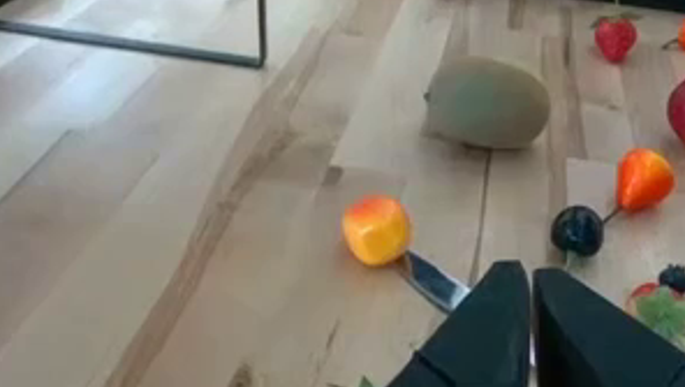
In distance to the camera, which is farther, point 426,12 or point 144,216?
point 426,12

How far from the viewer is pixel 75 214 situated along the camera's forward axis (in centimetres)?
37.6

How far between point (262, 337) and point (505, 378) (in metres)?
0.251

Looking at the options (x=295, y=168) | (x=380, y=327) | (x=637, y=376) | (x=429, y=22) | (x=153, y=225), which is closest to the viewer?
(x=637, y=376)

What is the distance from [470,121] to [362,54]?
14.4 cm

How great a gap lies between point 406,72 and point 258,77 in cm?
9.9

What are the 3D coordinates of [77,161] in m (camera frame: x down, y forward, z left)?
(-0.017, 0.414, 0.134)

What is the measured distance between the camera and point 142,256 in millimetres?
353

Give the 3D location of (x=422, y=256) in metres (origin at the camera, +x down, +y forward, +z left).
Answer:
(0.029, 0.355, -0.039)

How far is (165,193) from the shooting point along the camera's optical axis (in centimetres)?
39.2

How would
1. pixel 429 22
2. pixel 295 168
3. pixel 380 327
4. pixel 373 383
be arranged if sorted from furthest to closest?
pixel 429 22 > pixel 295 168 > pixel 380 327 > pixel 373 383

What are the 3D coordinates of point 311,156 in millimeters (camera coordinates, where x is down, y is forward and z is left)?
(-21, 424, 16)

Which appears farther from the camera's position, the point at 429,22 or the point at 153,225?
the point at 429,22

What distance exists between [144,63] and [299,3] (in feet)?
0.505

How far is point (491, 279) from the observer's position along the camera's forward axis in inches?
3.91

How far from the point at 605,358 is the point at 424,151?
36.2cm

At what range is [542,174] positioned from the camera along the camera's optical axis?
16.33 inches

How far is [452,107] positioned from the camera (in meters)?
0.422

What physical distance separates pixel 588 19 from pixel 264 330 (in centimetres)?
43.5

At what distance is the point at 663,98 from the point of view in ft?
1.632

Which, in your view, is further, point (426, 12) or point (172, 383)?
point (426, 12)

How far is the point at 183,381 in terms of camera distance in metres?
0.295

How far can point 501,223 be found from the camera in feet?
1.237
